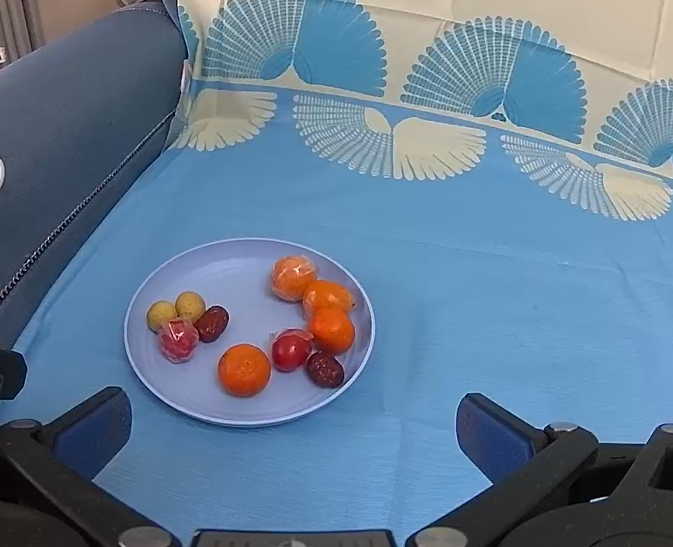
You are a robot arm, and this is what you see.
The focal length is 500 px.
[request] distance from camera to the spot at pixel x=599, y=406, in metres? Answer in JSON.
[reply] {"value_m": 0.369}
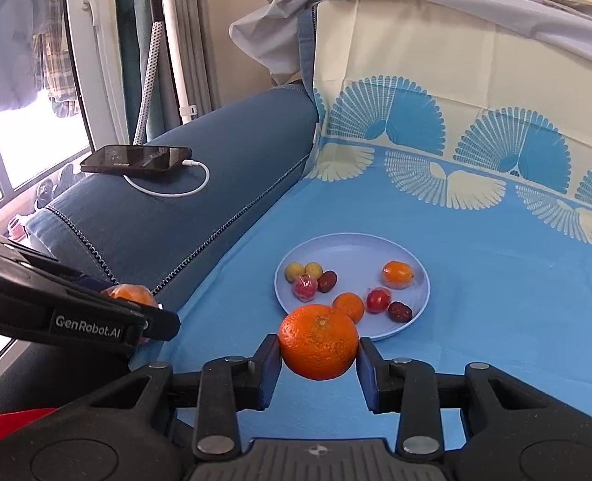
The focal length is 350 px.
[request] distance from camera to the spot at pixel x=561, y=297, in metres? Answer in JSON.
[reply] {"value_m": 0.396}
